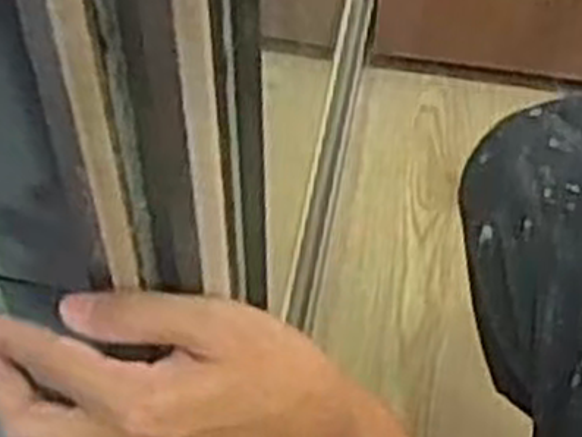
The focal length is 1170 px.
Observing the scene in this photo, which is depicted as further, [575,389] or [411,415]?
[411,415]

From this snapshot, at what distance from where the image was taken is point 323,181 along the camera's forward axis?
0.97 m

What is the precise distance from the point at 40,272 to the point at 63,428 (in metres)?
0.37

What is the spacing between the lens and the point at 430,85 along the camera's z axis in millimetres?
1089

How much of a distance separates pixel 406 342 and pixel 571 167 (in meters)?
0.39

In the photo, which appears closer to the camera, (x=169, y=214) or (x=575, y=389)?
(x=169, y=214)

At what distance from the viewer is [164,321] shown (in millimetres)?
477

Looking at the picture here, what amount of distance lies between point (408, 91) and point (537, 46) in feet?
0.42

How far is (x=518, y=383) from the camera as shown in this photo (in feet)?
2.07

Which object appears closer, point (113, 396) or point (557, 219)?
point (113, 396)

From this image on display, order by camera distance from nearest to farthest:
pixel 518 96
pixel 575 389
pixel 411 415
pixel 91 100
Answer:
pixel 91 100
pixel 575 389
pixel 411 415
pixel 518 96

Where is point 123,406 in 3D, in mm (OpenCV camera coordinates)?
(-65, 73, 459)

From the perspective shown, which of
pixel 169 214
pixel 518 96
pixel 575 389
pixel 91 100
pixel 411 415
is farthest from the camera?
pixel 518 96

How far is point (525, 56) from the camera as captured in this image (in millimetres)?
1040

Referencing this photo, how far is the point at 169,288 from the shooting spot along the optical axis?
0.48 meters

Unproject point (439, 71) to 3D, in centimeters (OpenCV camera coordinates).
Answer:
(13.8, -13.7, 108.9)

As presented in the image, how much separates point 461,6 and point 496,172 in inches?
17.05

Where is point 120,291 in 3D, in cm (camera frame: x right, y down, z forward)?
(-6.9, 3.0, 48.2)

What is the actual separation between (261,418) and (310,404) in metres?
0.02

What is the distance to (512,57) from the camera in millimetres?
1045

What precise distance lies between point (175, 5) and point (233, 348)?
166 mm

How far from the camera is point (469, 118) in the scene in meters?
1.07

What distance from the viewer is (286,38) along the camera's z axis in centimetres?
107.3
